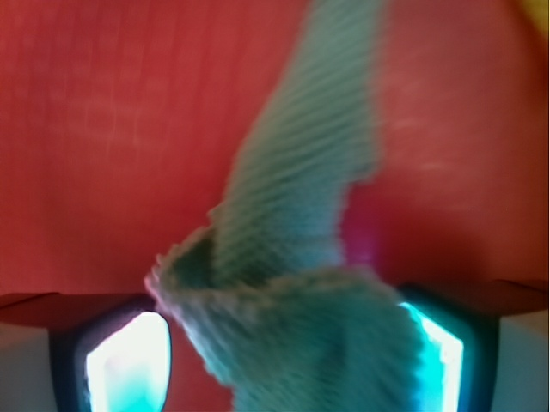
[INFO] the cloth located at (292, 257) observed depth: 78 mm.
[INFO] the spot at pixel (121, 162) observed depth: 88 mm.
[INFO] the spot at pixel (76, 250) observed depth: 97 mm.
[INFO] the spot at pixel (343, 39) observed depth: 71 mm.
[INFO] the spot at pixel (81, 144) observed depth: 89 mm.
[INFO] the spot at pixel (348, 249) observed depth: 76 mm.
